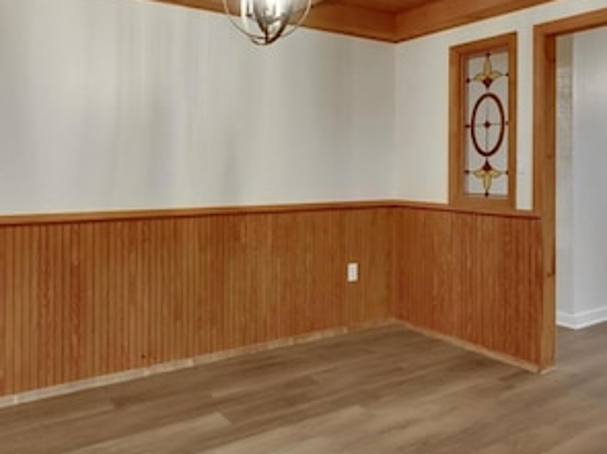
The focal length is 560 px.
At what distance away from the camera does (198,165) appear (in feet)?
10.8

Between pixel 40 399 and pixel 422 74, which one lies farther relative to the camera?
pixel 422 74

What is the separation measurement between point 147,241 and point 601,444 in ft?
7.67

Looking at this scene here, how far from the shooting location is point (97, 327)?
3.02 m

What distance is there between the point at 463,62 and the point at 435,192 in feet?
2.97

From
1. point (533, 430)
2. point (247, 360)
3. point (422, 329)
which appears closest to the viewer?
point (533, 430)

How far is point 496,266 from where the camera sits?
3.60m

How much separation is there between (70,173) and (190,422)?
1.36 metres

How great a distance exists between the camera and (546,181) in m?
3.36

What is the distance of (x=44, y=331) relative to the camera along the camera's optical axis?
9.34ft

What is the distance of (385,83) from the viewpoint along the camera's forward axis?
4126 mm

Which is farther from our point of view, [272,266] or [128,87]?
[272,266]

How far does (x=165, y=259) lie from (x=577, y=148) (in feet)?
10.2

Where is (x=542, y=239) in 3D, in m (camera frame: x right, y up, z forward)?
(1.35, -0.04, 3.37)

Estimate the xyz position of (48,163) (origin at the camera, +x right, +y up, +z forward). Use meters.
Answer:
(-1.31, 0.33, 2.76)

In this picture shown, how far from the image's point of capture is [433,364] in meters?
3.51

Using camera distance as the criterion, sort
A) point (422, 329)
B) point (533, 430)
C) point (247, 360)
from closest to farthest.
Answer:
point (533, 430) → point (247, 360) → point (422, 329)

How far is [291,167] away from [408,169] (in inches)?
37.9

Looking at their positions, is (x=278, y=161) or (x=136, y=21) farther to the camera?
(x=278, y=161)

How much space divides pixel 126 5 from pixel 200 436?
221cm

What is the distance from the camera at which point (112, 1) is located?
2848 millimetres

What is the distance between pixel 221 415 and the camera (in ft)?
9.07

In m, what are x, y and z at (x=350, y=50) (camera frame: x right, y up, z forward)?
(0.33, 1.27, 3.89)
